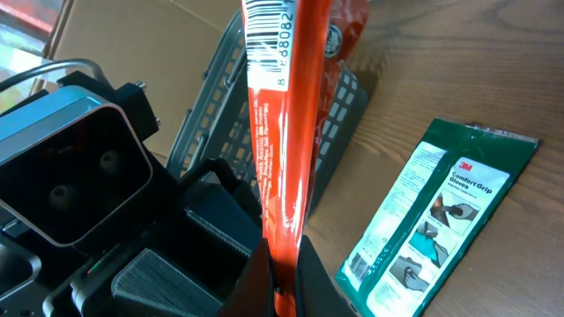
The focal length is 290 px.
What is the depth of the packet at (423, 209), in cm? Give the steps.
True span ~ 12.7 cm
Endpoints: (392, 188), (472, 242)
Span in pixels = sqrt((472 - 392)**2 + (242 - 188)**2) = 97 px
Depth = focal length * true span / span in pixels = 290 * 12.7 / 97 = 38.0 cm
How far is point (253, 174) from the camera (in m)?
0.498
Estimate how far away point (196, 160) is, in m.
0.451
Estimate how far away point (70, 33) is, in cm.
64.5
